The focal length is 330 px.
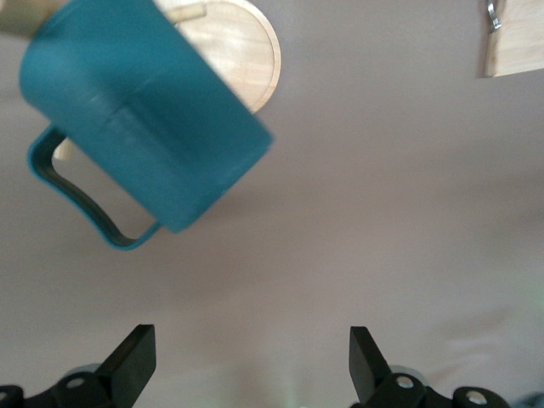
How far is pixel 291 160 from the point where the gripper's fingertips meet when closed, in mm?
320

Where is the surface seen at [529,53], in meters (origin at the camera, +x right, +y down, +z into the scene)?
(0.370, -0.225, 0.477)

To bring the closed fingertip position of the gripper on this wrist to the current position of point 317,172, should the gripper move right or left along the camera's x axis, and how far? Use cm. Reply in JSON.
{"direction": "right", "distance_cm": 7.2}

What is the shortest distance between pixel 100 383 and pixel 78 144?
0.100 metres

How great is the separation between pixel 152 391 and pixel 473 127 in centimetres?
67.6

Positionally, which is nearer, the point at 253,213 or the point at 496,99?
the point at 253,213

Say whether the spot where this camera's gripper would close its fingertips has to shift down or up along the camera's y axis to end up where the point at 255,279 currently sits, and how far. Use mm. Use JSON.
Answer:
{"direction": "down", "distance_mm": 49}

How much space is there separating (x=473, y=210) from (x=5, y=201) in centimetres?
70.2

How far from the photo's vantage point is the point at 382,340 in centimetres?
65.4

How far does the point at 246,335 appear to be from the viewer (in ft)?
1.811

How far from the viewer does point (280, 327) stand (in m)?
0.566

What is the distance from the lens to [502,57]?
46.7cm

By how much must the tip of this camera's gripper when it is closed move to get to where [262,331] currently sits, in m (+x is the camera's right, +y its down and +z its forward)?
(-0.011, 0.147, 0.394)

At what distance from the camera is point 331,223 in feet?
1.687

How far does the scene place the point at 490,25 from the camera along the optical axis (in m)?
0.458

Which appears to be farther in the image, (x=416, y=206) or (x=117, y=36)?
(x=416, y=206)

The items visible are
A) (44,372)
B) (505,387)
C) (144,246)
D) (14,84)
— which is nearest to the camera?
(14,84)

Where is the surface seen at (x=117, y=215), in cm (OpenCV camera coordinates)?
(-20.0, 1.0, 41.8)

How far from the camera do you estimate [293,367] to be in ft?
2.011

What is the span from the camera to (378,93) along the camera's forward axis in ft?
1.489

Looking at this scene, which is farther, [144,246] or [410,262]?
[410,262]

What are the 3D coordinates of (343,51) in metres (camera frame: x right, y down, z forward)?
(0.088, -0.200, 0.419)

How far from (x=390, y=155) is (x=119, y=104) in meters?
0.433

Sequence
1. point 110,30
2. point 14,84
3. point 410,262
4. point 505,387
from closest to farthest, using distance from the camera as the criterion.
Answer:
point 110,30, point 14,84, point 410,262, point 505,387

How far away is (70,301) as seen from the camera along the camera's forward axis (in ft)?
1.455

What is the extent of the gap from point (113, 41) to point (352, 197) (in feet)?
1.370

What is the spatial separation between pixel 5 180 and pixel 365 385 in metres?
0.429
